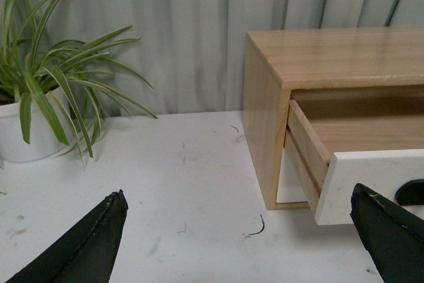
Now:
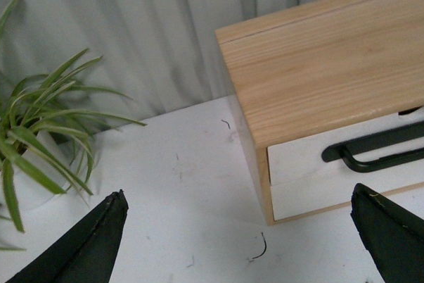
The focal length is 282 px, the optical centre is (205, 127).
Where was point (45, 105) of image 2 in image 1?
[75, 67]
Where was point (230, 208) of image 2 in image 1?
[231, 192]
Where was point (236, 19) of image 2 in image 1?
[264, 34]
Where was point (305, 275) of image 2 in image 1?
[302, 255]
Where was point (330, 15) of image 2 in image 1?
[348, 35]
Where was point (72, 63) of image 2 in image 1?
[112, 36]
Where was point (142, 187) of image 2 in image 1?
[143, 163]
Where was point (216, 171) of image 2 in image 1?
[221, 162]
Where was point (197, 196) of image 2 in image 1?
[198, 178]
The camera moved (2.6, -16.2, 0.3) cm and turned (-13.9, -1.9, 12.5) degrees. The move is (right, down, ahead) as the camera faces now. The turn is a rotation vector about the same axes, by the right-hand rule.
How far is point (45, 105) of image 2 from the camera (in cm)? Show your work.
Same point in image 1: (75, 67)
Lens distortion: small
Without the rotation = (75, 67) rotated by (13.9, 1.9, -12.5) degrees = (59, 24)
Parallax in y = 24 − 105 = -81 px
Pixels from centre = 24 − 127 = -103 px
Depth = (focal length × move down − pixels from centre × move ahead) ÷ parallax = (282 × (-16.2) − (-103) × 0.3) ÷ (-81) = (-4568.4 − (-30.9)) ÷ (-81) = -4537.5 ÷ (-81) = 56.0 cm
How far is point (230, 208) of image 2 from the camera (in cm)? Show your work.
Same point in image 1: (231, 192)
Lens distortion: small
Without the rotation = (231, 192) rotated by (13.9, 1.9, -12.5) degrees = (246, 115)
Parallax in y = 115 − 208 = -93 px
Pixels from centre = 115 − 127 = -12 px
Depth = (focal length × move down − pixels from centre × move ahead) ÷ parallax = (282 × (-16.2) − (-12) × 0.3) ÷ (-93) = (-4568.4 − (-3.6)) ÷ (-93) = -4564.8 ÷ (-93) = 49.1 cm
